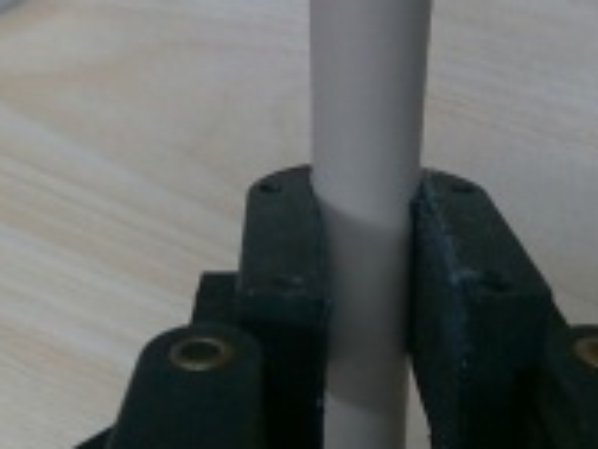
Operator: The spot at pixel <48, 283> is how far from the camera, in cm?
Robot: 18.3
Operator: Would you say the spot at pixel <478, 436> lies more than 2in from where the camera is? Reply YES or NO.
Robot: YES.
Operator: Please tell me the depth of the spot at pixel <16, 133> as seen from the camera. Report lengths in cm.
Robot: 19.2
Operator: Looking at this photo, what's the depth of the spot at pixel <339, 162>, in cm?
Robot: 8.7
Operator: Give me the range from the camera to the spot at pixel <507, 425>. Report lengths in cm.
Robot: 7.7
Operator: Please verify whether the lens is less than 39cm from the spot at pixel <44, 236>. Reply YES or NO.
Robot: YES.
